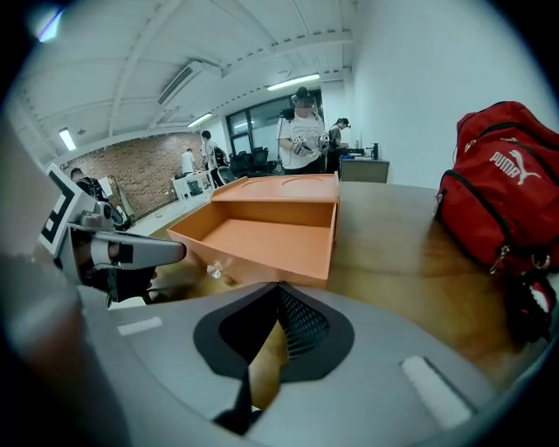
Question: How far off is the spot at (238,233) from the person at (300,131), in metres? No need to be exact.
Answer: 1.2

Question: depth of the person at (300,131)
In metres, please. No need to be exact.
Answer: 1.1

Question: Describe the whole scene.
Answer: A wide-angle camera above a gripper looks across a wooden table holding an open orange case and a red bag. Behind it is a room with a white ceiling, bright strip lights and a brick wall. Several people are standing in the background.

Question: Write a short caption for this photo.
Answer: A gripper camera looks out over an open orange box on a wooden table in a busy workspace.

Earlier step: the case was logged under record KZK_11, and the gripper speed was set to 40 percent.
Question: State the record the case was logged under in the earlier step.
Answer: KZK_11

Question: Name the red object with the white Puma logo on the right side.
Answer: It is a red Puma backpack.

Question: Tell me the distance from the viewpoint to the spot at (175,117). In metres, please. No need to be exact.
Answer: 2.7

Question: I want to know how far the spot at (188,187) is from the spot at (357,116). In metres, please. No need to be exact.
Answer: 3.9

